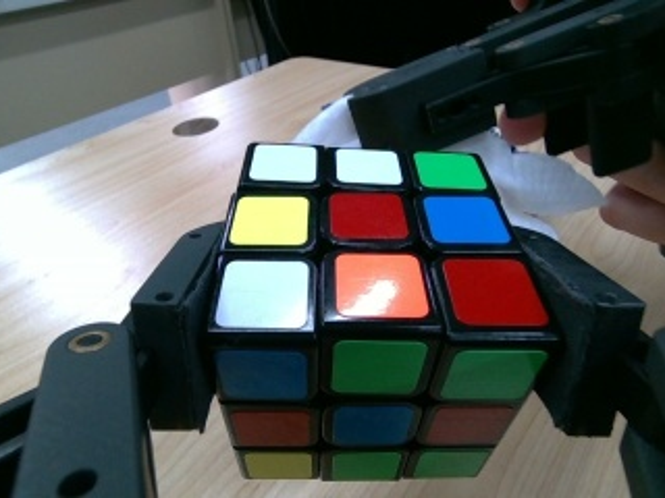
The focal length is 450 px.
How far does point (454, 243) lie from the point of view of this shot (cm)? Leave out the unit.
7.8
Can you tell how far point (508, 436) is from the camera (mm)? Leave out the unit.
180
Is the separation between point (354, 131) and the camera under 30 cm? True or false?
True
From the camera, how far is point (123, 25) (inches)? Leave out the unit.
57.4
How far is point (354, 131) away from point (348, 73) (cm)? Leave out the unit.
45.7
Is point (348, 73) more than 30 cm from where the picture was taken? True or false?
True
